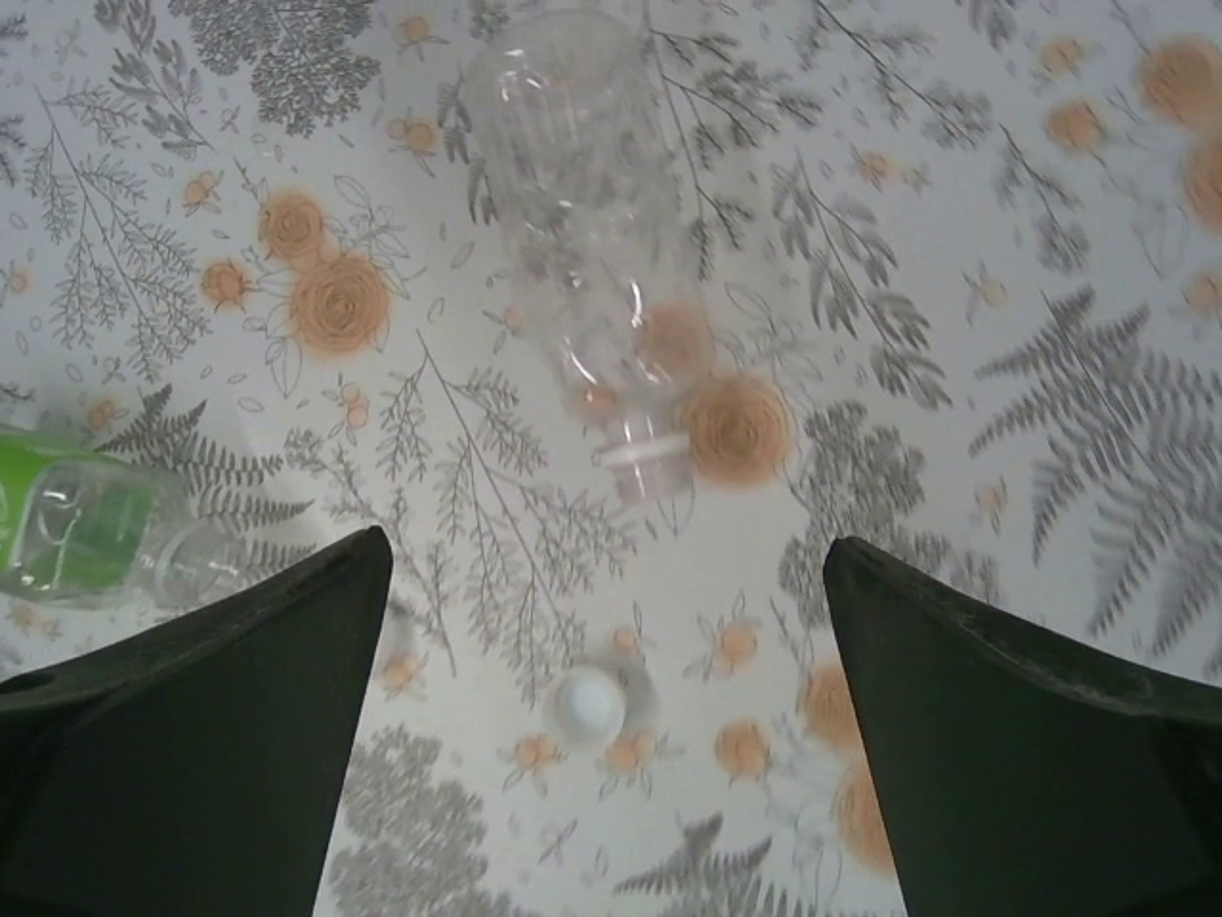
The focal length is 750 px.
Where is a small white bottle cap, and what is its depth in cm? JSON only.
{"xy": [587, 705], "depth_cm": 28.4}
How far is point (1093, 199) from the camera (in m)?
0.27
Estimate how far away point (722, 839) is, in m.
0.27
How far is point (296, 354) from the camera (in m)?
0.32
